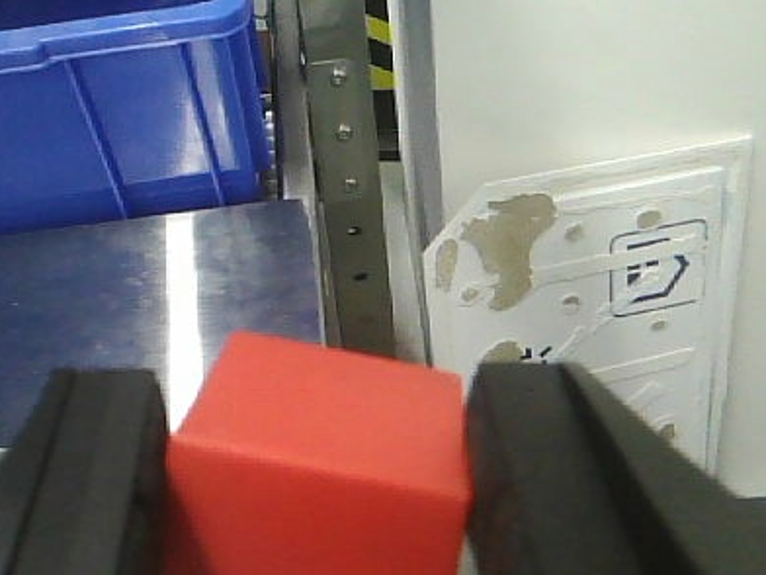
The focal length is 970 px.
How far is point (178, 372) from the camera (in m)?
0.525
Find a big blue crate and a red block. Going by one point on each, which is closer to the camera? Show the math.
Big blue crate: at (100, 98), depth ≈ 60.8 cm
Red block: at (317, 460), depth ≈ 9.2 cm
Depths: 9.2 < 60.8
Answer: red block
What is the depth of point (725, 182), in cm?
92.5
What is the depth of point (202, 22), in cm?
56.5
